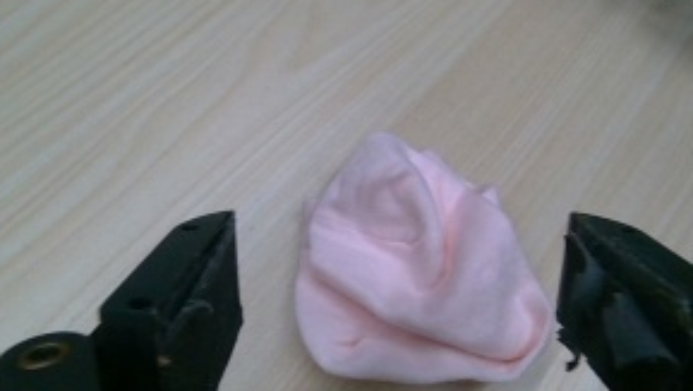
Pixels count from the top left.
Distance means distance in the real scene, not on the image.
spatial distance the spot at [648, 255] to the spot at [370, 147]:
14.2 cm
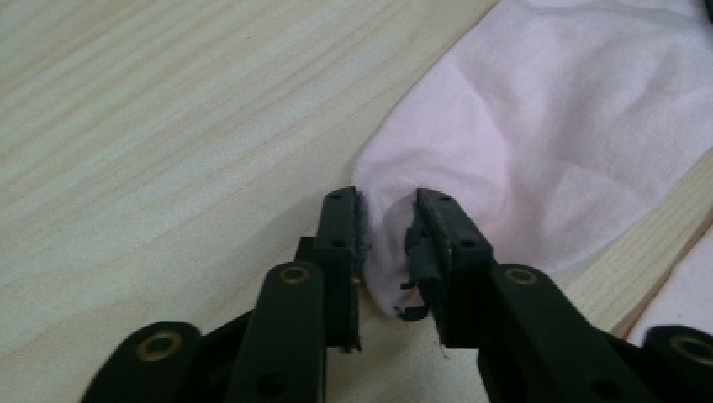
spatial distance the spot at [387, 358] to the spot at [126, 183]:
9.4 cm
